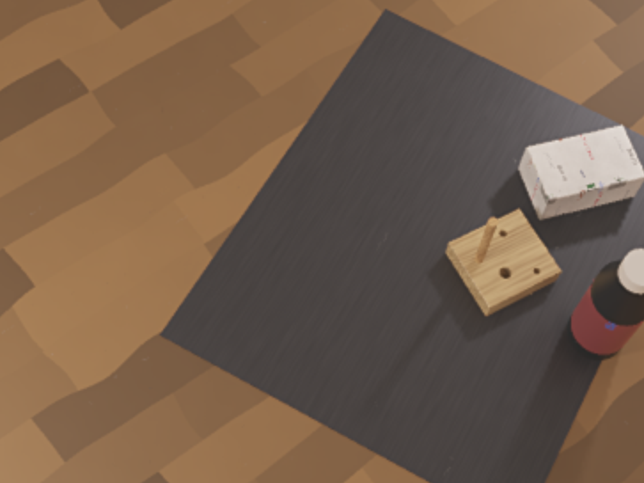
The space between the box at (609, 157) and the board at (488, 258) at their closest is 18 mm.
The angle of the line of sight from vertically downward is 26 deg.
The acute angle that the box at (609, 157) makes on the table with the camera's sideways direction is 16 deg.
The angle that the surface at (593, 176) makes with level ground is 0 deg.
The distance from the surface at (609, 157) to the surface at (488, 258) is 143 mm.
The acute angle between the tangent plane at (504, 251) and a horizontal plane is 0 deg.
